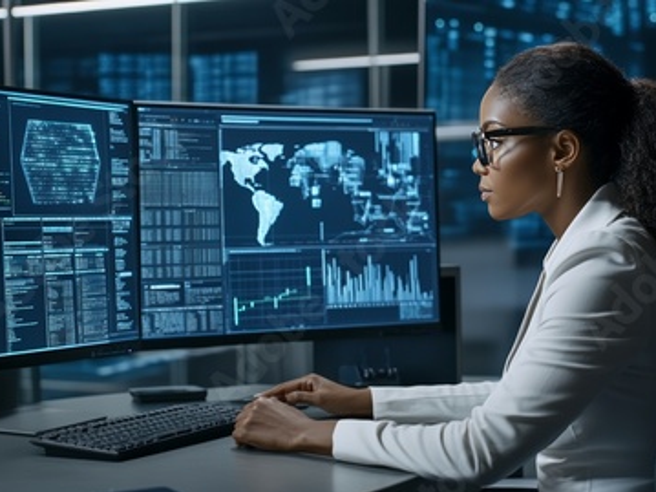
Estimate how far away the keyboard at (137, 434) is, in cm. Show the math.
Opposite edges: (32, 442), (241, 409)
Actual size ≈ 31.2 cm
Size in the image = √((241 - 32)² + (442 - 409)²) = 212 px
Focal length ≈ 1040 px
Distance = focal length · actual size / size in the image = 1040 · 31.2 / 212 = 153.1 cm
